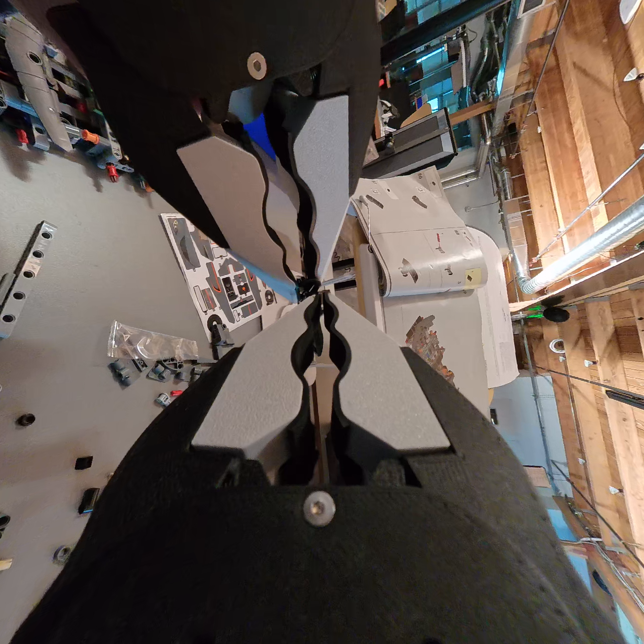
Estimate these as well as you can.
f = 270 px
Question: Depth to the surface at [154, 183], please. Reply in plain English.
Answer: The surface at [154, 183] sits 92 millimeters from the camera.

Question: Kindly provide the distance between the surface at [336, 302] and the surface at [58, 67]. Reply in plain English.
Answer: The straight-line distance between the surface at [336, 302] and the surface at [58, 67] is 298 millimeters.

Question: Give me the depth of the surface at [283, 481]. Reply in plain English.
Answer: The distance from the camera to the surface at [283, 481] is 368 millimeters.

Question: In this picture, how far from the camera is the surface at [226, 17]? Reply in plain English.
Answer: The surface at [226, 17] lies at roughly 71 millimeters from the camera.

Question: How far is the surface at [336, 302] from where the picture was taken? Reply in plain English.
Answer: The depth of the surface at [336, 302] is 122 millimeters.

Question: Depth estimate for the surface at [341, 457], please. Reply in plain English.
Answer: Relative to the camera, the surface at [341, 457] sits at a depth of 474 millimeters.

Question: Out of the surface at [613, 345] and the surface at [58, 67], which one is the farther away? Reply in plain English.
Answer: Of the surface at [613, 345] and the surface at [58, 67], the one with the larger depth is the surface at [613, 345].

